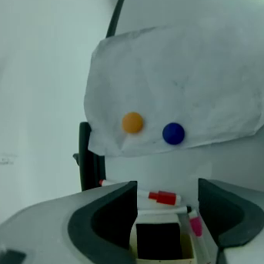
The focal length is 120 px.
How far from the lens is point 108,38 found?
0.184m

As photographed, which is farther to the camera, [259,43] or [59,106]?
[59,106]

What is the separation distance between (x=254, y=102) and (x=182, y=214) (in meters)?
0.187

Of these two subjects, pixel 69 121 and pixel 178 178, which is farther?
pixel 69 121

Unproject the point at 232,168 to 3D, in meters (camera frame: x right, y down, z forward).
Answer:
(0.131, 0.053, 0.118)

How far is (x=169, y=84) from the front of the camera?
152 millimetres

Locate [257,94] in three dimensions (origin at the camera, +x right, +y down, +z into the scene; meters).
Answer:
(0.168, -0.051, 0.096)

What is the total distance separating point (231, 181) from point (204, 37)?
0.228 metres

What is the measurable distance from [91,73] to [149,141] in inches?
6.14

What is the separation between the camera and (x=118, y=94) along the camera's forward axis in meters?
0.177

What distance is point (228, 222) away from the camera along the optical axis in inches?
1.59

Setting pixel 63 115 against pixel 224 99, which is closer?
pixel 224 99

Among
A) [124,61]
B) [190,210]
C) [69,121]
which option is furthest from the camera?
[69,121]

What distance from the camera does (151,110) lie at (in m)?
0.160

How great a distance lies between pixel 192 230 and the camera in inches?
4.79

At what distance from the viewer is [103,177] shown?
17.5 cm

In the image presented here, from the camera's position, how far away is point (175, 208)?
5.30 inches

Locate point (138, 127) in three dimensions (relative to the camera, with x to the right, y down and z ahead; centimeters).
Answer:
(0.9, -0.5, 16.1)

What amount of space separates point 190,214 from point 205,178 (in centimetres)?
5.5

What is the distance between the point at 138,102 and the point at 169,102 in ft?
0.146

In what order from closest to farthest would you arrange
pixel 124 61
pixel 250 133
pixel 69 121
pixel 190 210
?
1. pixel 250 133
2. pixel 190 210
3. pixel 124 61
4. pixel 69 121

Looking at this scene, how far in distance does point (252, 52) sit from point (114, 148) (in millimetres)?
262

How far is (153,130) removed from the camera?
0.157 meters
